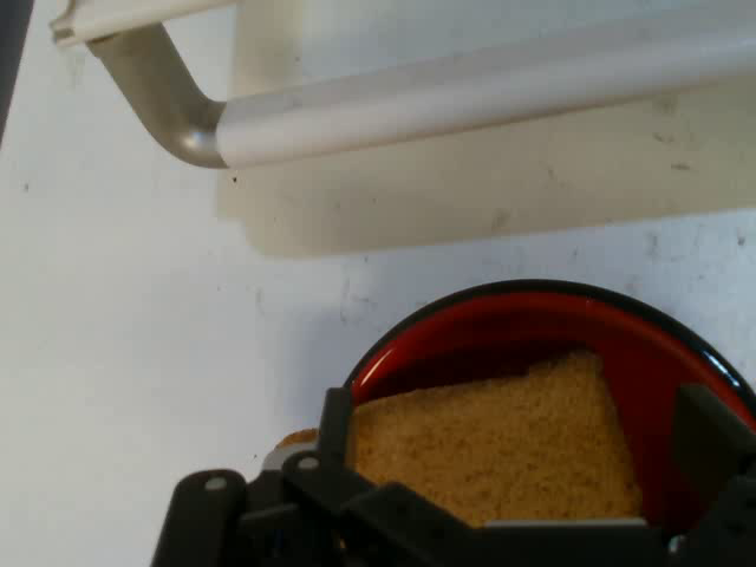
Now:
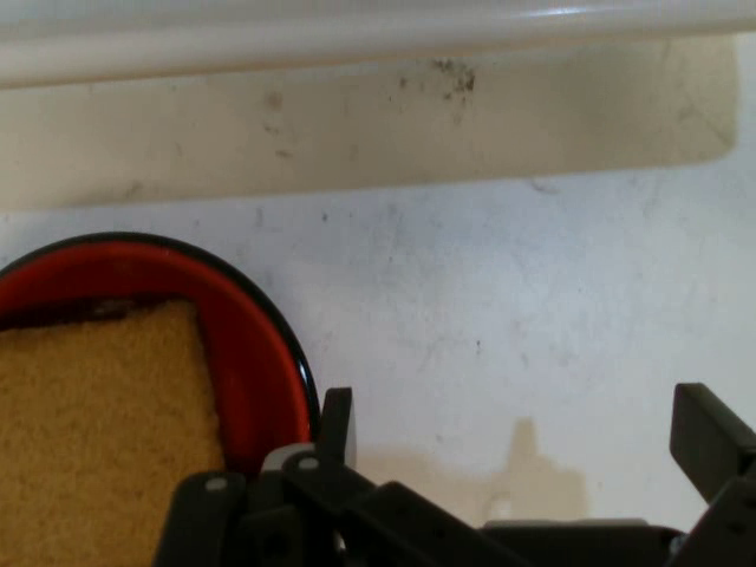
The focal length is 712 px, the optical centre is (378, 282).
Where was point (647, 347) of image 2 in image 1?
out of view
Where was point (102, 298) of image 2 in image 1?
[494, 348]
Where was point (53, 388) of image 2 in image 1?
[461, 453]
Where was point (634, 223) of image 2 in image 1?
out of view
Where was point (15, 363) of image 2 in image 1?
[422, 425]
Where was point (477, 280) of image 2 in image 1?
out of view
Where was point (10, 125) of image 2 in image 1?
[368, 162]
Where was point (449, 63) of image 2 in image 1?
out of view
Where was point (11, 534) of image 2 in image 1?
out of view
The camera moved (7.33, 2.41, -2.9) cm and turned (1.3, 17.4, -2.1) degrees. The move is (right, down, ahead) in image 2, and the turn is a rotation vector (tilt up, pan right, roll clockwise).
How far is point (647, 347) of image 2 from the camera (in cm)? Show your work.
Same point in image 1: out of view, so can't triangulate
Depth by eye ~ 31.1 cm
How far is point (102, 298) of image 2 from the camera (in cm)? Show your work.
Same point in image 1: (494, 348)
Lens distortion: small
With the camera's turn undone = (494, 348) rotated by (-1.3, -17.4, 2.1) degrees = (273, 364)
Shift in x = 273 - 102 = 171 px
Pixels from centre = 273 - 378 = -105 px
Depth = (focal length * move right - pixels from centre * move ahead) / shift = (712 * 7.33 - (-105) * (-2.9)) / 171 = (5218.96 - 304.5) / 171 = 4914.46 / 171 = 28.7 cm
